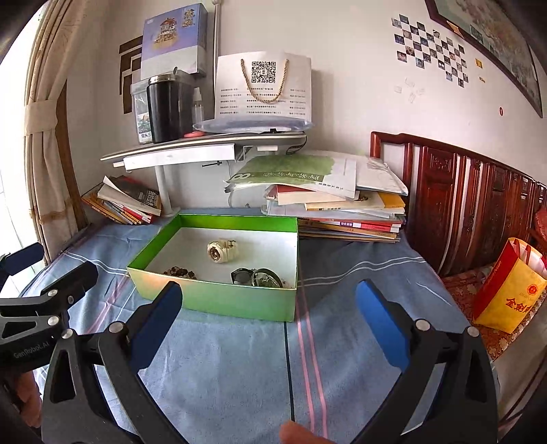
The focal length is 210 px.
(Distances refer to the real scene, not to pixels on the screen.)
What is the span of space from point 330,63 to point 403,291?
2.105ft

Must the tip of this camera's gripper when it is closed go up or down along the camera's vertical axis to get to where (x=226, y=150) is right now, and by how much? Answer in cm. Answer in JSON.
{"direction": "up", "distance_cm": 15.8}

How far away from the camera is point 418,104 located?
51.6 cm

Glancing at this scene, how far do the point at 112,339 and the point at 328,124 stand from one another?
0.674 m

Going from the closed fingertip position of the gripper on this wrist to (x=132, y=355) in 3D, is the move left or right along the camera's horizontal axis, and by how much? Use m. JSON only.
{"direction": "left", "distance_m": 0.052}

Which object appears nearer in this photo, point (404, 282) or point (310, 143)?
point (404, 282)

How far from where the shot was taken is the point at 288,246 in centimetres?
44.8

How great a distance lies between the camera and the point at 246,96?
1.441 ft

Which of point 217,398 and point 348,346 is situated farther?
point 348,346

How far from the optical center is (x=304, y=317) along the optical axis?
29.1 centimetres

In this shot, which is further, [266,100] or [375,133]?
[375,133]

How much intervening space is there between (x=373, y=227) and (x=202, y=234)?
392mm

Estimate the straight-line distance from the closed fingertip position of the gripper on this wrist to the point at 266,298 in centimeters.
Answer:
14.9

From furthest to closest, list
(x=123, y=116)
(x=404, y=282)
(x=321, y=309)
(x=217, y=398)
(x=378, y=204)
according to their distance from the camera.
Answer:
(x=123, y=116) > (x=378, y=204) > (x=404, y=282) > (x=321, y=309) > (x=217, y=398)

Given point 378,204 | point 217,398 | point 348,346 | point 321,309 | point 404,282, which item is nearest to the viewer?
point 217,398

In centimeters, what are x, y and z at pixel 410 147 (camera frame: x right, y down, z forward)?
(48.2, -25.7, 57.4)

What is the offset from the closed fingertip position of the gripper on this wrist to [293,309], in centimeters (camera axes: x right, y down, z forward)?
(3.1, 8.4, 14.1)

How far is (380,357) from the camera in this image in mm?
212

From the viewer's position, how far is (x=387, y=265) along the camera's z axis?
0.378 m

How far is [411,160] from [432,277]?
17.64 inches

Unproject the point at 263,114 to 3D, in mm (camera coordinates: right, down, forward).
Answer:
(-18, -261, 462)

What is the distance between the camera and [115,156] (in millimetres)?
349

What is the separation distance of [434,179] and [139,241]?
3.244 ft

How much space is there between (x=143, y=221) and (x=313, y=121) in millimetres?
603

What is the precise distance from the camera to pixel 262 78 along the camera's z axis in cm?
41.2

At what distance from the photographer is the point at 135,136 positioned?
579mm

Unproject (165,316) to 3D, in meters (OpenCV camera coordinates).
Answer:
(-0.050, 0.045, 0.084)
